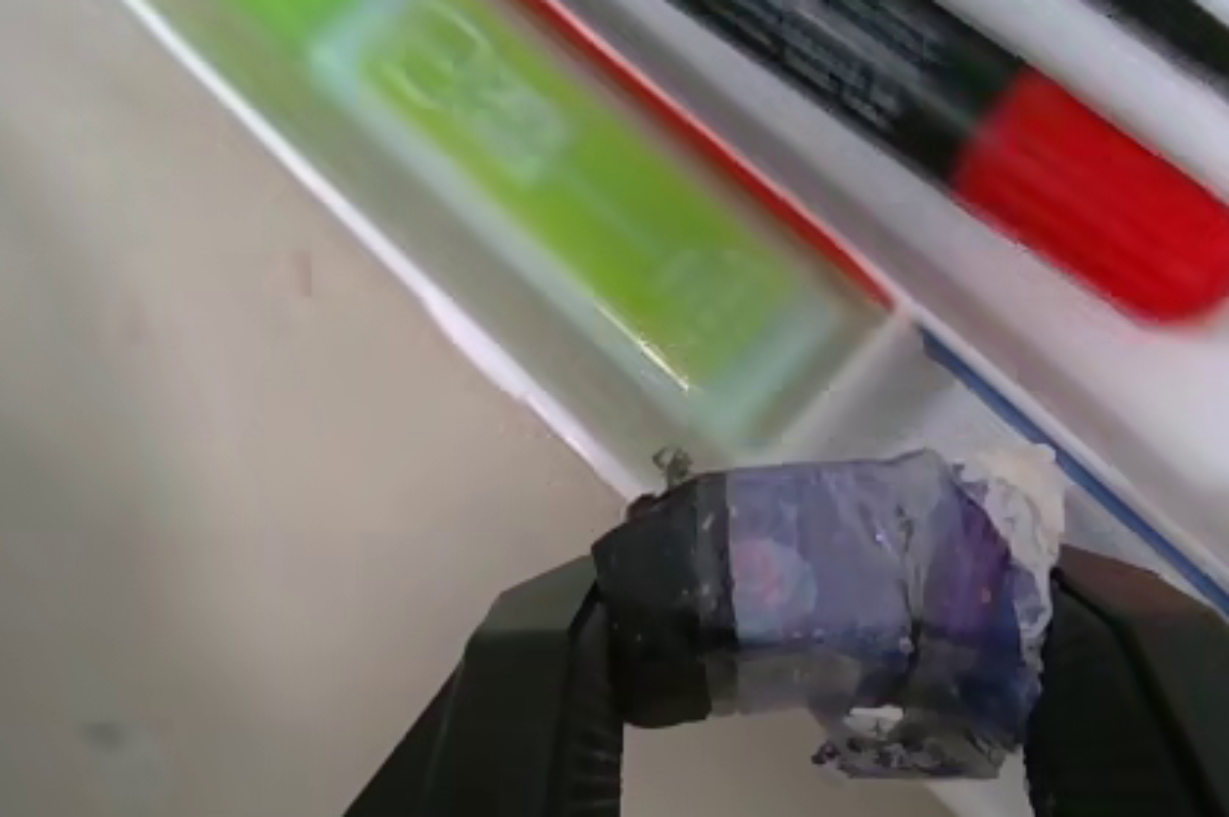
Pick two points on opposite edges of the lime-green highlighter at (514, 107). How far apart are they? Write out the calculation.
Actual size ~ 2.3 cm
Endpoints: (441, 193), (564, 51)
Size in pixels = sqrt((564 - 441)**2 + (193 - 51)**2) = 188 px
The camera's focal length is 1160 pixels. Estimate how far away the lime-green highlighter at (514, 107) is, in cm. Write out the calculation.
Depth = focal length * actual size / size in pixels = 1160 * 2.3 / 188 = 14.2 cm
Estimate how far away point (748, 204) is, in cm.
13.5
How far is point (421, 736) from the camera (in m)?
0.07
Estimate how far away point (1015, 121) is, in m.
0.13
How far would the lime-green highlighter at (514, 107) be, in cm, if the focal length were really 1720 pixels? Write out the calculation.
Depth = focal length * actual size / size in pixels = 1720 * 2.3 / 188 = 21.0 cm
